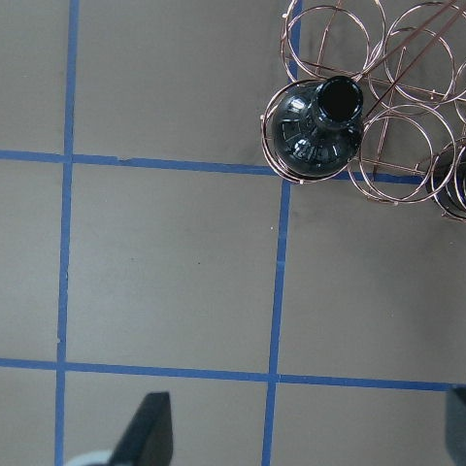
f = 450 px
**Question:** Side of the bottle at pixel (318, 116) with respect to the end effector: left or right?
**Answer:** right

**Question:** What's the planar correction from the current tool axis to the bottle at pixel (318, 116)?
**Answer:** 1.4 cm right and 11.6 cm up

